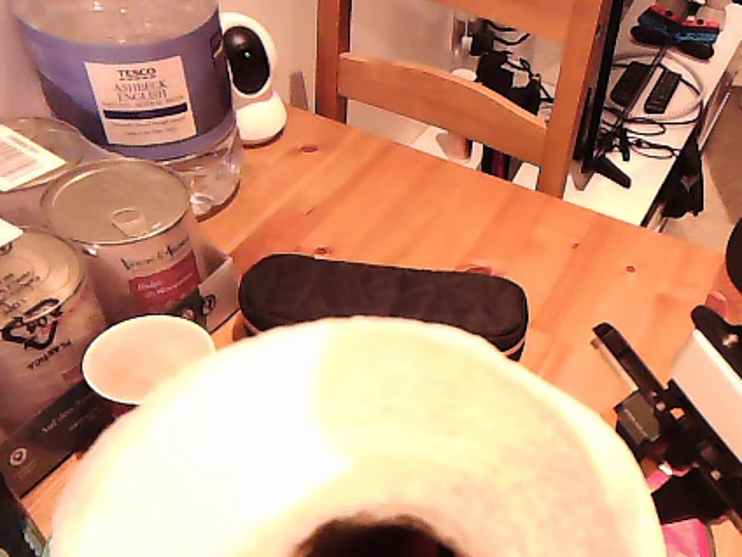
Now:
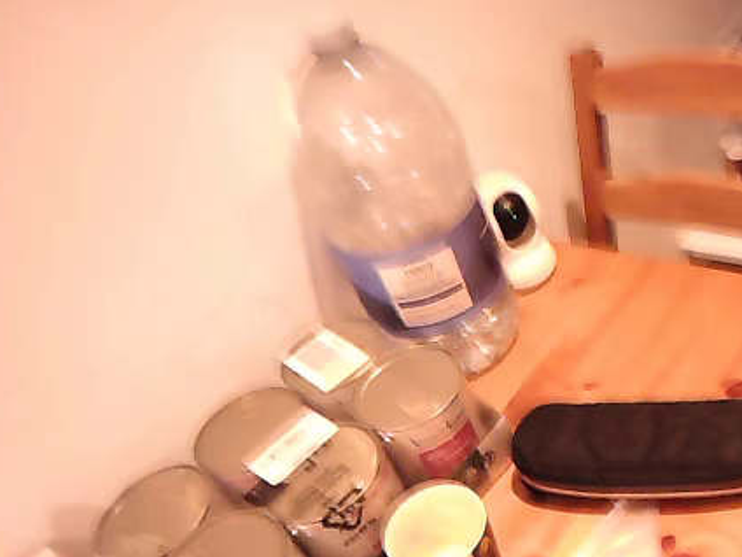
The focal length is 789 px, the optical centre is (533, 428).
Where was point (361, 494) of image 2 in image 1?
[57, 307]
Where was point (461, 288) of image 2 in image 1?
[185, 109]
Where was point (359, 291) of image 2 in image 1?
[52, 87]
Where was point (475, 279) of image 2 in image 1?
[202, 103]
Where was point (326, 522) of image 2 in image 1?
[7, 334]
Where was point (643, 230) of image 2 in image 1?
[376, 116]
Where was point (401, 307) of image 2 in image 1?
[107, 116]
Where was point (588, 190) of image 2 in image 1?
[323, 61]
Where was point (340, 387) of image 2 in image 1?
[25, 188]
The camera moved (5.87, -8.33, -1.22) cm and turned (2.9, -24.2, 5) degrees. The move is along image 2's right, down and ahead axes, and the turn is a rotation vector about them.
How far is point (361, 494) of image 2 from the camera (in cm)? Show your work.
Same point in image 1: (57, 307)
Lens distortion: small
Without the rotation = (57, 307) rotated by (-2.9, 24.2, -5) degrees = (433, 384)
Parallax in y = 384 - 494 = -110 px
Pixels from centre = 384 - 428 = -44 px
Depth = (focal length · move down - pixels from centre · move ahead) / parallax = (789 · (-8.33) - (-44) · (-1.22)) / (-110) = (-6572.37 - 53.68) / (-110) = -6626.05 / (-110) = 60.2 cm
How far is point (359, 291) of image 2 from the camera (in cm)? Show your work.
Same point in image 1: (52, 87)
Lens distortion: small
Without the rotation = (52, 87) rotated by (-2.9, 24.2, -5) degrees = (417, 201)
Parallax in y = 201 - 291 = -90 px
Pixels from centre = 201 - 428 = -227 px
Depth = (focal length · move down - pixels from centre · move ahead) / parallax = (789 · (-8.33) - (-227) · (-1.22)) / (-90) = (-6572.37 - 276.94) / (-90) = -6849.31 / (-90) = 76.1 cm
